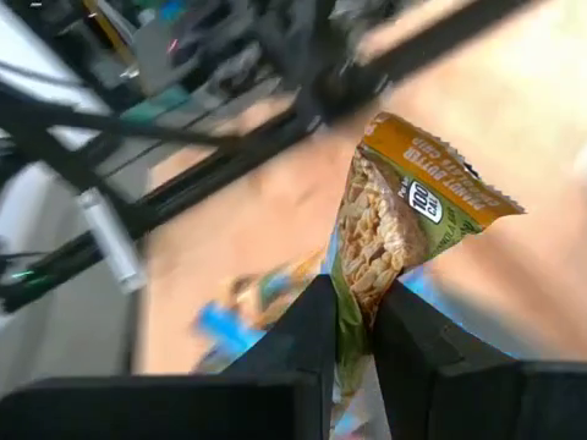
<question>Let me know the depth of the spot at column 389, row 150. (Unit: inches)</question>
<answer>3.7</answer>
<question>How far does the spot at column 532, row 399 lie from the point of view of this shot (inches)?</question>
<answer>1.4</answer>
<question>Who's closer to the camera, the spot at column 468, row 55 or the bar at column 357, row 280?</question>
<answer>bar at column 357, row 280</answer>
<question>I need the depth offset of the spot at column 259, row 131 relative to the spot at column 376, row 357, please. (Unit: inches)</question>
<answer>20.8</answer>
